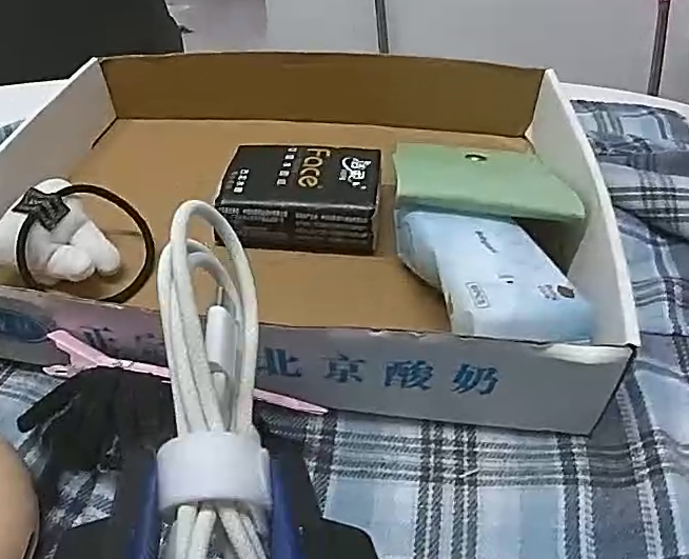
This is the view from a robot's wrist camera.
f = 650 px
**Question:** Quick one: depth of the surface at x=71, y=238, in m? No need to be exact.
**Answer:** 0.24 meters.

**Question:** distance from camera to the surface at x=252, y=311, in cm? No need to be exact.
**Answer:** 14 centimeters.

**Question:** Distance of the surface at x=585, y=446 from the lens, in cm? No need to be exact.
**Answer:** 19 centimeters.

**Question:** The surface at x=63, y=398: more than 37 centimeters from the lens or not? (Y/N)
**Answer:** N.

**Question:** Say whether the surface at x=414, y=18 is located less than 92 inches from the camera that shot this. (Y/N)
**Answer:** Y.

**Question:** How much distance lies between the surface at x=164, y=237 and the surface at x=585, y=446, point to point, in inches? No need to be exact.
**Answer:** 7 inches.

